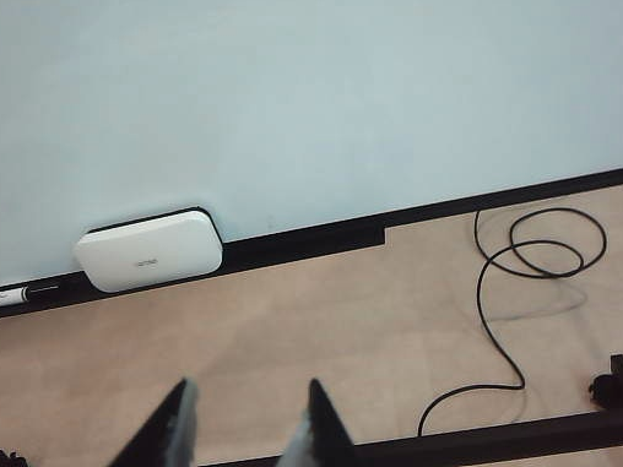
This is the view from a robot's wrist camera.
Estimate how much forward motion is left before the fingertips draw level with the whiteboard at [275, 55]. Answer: Looks like 13.6 in.
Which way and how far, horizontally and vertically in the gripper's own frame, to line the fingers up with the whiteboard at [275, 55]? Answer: Shift 0.8 in to the left and 2.6 in down.
